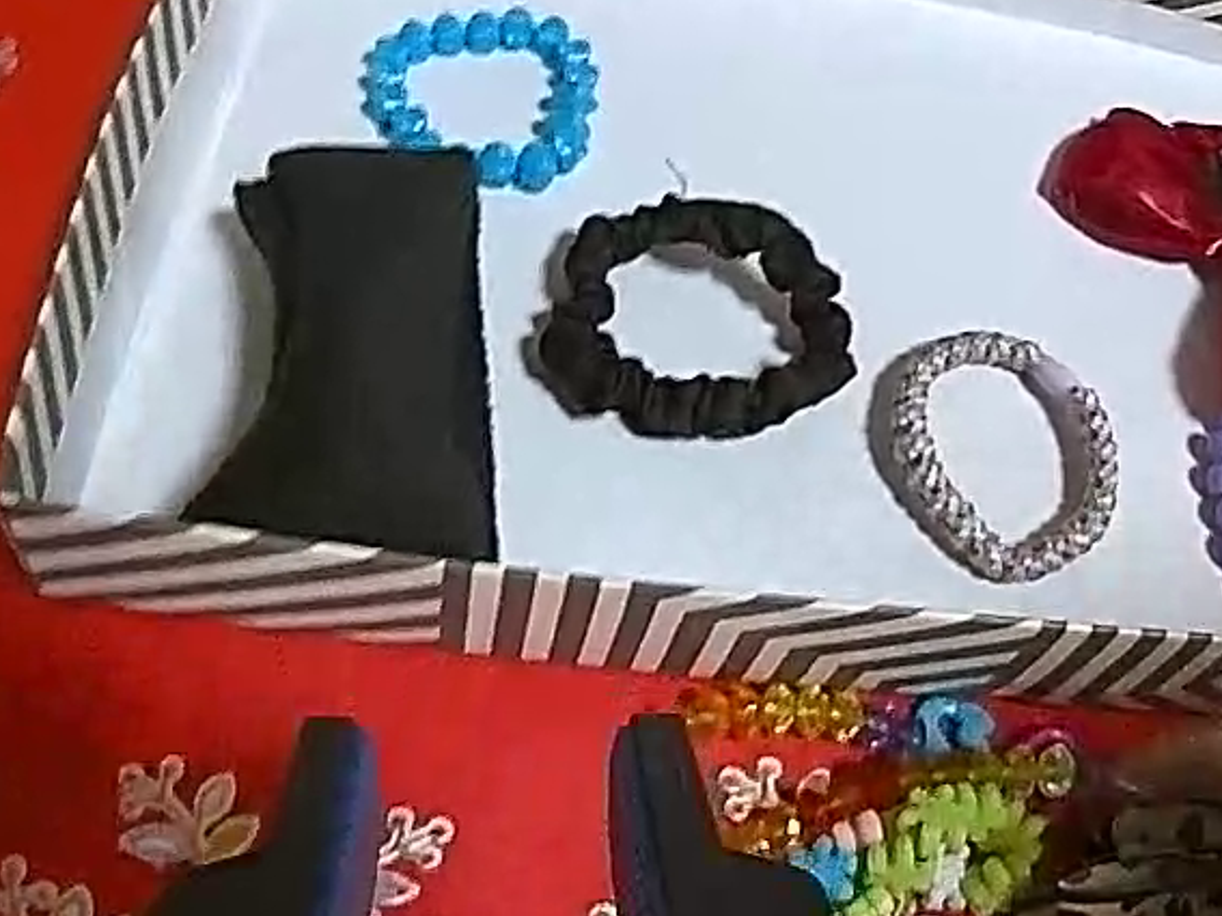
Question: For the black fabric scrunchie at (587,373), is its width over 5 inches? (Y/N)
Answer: N

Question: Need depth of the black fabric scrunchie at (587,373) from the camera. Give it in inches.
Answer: 10.6

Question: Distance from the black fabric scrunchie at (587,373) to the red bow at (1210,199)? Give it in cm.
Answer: 17.7

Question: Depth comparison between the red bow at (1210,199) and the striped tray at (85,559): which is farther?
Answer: red bow

